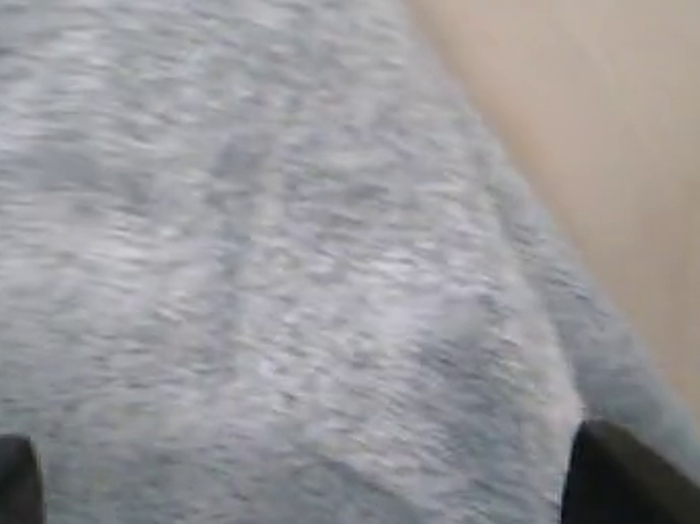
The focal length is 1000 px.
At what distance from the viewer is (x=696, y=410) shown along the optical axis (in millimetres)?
229

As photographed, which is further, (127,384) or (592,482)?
(127,384)

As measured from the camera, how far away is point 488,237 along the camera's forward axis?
195mm

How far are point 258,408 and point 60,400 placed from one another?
0.123ft

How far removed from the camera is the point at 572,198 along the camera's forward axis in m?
0.202

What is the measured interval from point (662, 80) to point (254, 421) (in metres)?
0.102

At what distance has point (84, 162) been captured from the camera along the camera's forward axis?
0.176 metres

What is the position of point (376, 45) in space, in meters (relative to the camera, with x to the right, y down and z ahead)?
(0.005, -0.039, 0.180)

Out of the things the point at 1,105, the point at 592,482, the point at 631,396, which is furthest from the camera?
the point at 631,396

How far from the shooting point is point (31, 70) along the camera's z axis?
169mm

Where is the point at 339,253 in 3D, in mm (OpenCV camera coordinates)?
(-2, -2, 193)

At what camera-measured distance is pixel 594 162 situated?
199 millimetres

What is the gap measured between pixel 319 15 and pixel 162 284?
0.057m

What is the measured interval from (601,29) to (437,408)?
0.261 feet

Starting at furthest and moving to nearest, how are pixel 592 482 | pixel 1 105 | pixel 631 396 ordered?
pixel 631 396 → pixel 1 105 → pixel 592 482

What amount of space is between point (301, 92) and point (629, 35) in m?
0.063

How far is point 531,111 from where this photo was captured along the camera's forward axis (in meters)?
0.192

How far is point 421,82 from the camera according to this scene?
18.4cm

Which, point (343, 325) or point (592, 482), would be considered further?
point (343, 325)

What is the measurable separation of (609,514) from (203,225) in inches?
4.13

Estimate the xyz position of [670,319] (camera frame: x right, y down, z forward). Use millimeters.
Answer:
(68, 12, 218)

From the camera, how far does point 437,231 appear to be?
0.193m
